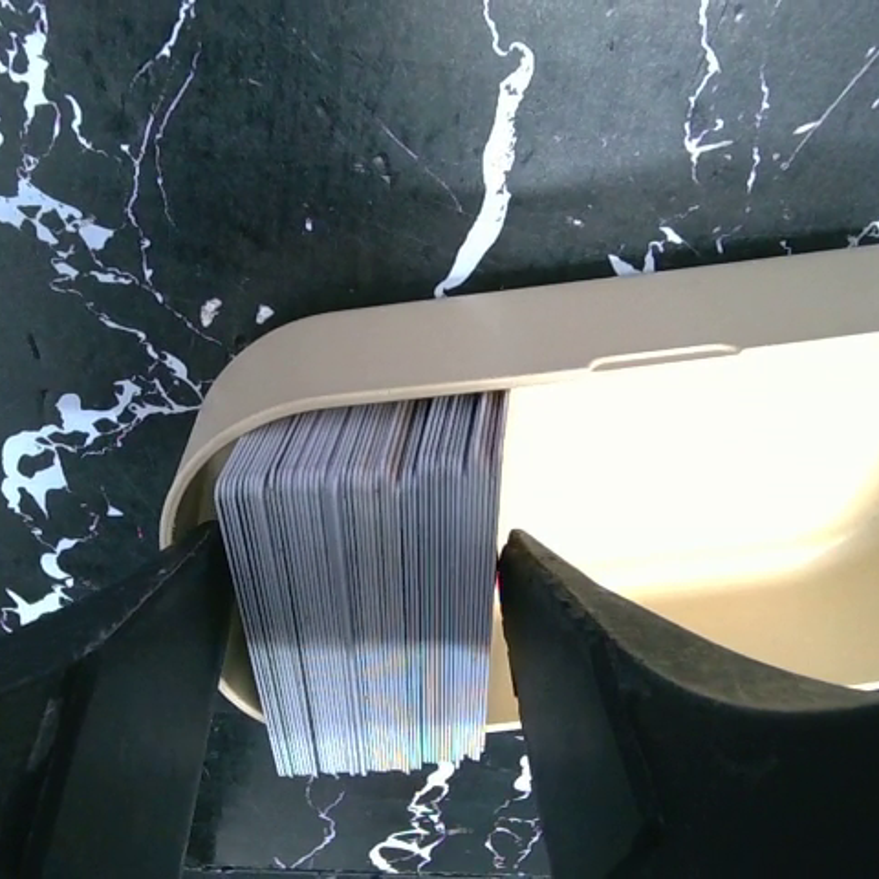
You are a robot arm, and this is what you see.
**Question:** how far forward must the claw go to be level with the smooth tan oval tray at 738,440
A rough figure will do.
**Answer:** Roughly 3 centimeters.

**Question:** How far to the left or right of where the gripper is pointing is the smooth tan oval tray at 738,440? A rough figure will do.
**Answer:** For the smooth tan oval tray at 738,440: 9 centimeters right.

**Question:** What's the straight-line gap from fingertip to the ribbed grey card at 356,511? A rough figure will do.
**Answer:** I estimate 3 centimeters.

